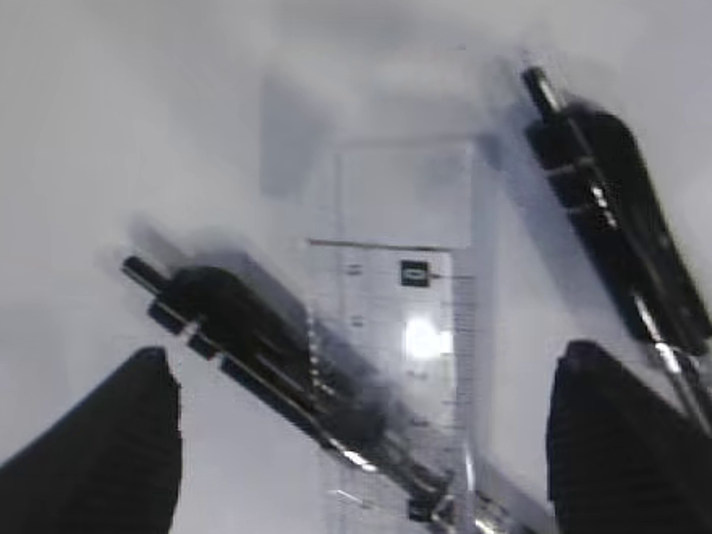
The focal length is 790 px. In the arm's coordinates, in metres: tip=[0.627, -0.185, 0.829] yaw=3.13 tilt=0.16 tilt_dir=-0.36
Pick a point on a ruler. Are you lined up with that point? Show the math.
Ruler: pixel (397, 303)
Where the gripper would land: (373, 304)
Gap right in the image ≈ 0.005 m
Gap up in the image ≈ 0.001 m
Image right, in the arm's axes = (cos(yaw), sin(yaw)) = (cos(3.13), sin(3.13)) = (-1.000, 0.012)
Image up, in the arm's axes = (-sin(yaw), cos(yaw)) = (-0.012, -1.000)
Move = gap right × image right + gap up × image up = 0.005 × (-1.000, 0.012) + 0.001 × (-0.012, -1.000) = (-0.005, -0.001) m
Target = tip + move = (0.627, -0.185) + (-0.005, -0.001) = (0.622, -0.186) m
Length of the move = √((-0.005)² + (-0.001)²) = 0.005 m
Lined up (within 0.02 m)? 0.005 < 0.02, so yes
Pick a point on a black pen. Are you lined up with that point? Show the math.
Black pen: pixel (586, 151)
Where the gripper would land: (373, 304)
Gap right in the image ≈ 0.036 m
Gap up in the image ≈ 0.027 m
Image right, in the arm's axes = (cos(yaw), sin(yaw)) = (cos(3.13), sin(3.13)) = (-1.000, 0.012)
Image up, in the arm's axes = (-sin(yaw), cos(yaw)) = (-0.012, -1.000)
Move = gap right × image right + gap up × image up = 0.036 × (-1.000, 0.012) + 0.027 × (-0.012, -1.000) = (-0.036, -0.027) m
Target = tip + move = (0.627, -0.185) + (-0.036, -0.027) = (0.591, -0.212) m
Length of the move = √((-0.036)² + (-0.027)²) = 0.045 m
Lined up (within 0.02 m)? 0.045 ≥ 0.02, so no
